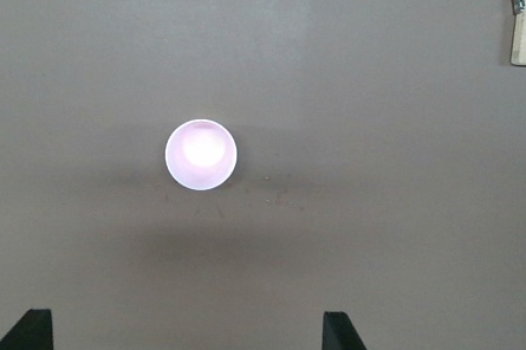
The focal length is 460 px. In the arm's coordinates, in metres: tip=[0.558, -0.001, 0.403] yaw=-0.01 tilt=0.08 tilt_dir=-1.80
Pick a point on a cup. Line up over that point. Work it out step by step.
Cup: at (201, 154)
Where the gripper would land: (216, 145)
Offset right in the picture ≈ -0.017 m
Offset up in the picture ≈ -0.010 m
Picture right, in the arm's axes = (cos(yaw), sin(yaw)) = (cos(-0.01), sin(-0.01)) = (1.000, -0.010)
Picture up, in the arm's axes = (-sin(yaw), cos(yaw)) = (0.010, 1.000)
Move = offset right × picture right + offset up × picture up = -0.017 × (1.000, -0.010) + (-0.010) × (0.010, 1.000) = (-0.017, -0.010) m
Goal = tip + move = (0.558, -0.001) + (-0.017, -0.010) = (0.541, -0.011) m
Distance to move = √((-0.017)² + (-0.010)²) = 0.01972 m
Lined up already (within 0.02 m)? 0.01972 < 0.02, so yes
